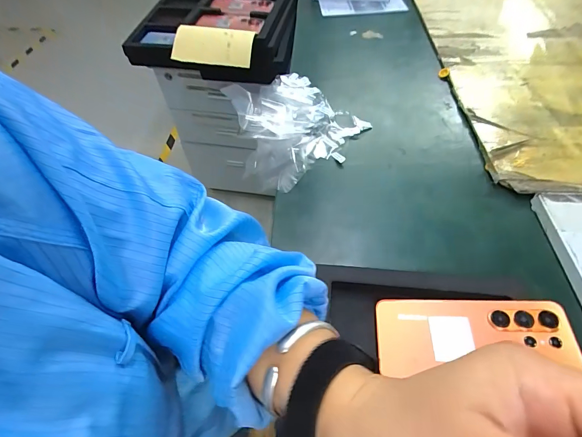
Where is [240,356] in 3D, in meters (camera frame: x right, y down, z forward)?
(-0.029, 0.078, 0.187)

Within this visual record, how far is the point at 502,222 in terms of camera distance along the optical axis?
0.41 meters

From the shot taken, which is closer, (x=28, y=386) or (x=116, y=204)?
(x=28, y=386)

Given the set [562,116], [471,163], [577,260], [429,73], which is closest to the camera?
[577,260]

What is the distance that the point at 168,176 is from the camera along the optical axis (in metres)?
0.26

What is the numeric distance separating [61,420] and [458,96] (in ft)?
2.15

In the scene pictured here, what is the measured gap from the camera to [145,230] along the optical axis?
0.720 feet

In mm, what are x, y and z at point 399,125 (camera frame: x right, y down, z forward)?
(183, -157, 542)

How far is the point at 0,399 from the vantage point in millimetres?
150

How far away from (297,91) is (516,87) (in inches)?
15.69

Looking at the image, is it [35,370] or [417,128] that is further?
[417,128]

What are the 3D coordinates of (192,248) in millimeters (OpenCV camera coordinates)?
(-70, 21, 236)

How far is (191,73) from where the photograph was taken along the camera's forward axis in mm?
894

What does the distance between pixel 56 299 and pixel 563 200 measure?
523mm

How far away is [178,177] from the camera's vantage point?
262mm

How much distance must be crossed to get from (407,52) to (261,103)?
1.206 feet

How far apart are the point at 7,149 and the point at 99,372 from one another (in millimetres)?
126

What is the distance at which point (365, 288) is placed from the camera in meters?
0.34

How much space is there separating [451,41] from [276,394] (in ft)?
2.51

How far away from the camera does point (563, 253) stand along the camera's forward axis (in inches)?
14.48

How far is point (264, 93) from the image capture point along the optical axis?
1.733ft

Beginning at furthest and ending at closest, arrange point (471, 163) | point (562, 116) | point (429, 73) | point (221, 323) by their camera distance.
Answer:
point (429, 73) > point (562, 116) > point (471, 163) > point (221, 323)

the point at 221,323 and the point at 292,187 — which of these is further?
the point at 292,187
